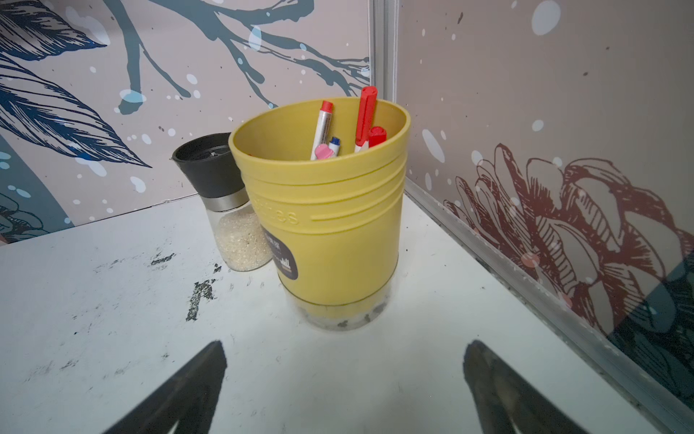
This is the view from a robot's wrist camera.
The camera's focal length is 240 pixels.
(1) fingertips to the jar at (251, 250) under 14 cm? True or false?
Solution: False.
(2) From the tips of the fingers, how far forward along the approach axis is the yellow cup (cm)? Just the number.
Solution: 5.4
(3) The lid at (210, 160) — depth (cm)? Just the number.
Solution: 19.8
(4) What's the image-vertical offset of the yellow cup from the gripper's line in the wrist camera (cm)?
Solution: 3.3 up
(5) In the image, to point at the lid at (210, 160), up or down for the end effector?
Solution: up
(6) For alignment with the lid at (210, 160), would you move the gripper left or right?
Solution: left
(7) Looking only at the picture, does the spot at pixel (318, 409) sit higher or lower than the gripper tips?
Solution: Lower.
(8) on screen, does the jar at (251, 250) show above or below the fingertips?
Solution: Above.
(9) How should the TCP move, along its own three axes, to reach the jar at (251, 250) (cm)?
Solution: 9.8 to the left, 6.3 down, 15.4 forward
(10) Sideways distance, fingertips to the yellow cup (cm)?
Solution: 0.7 to the left
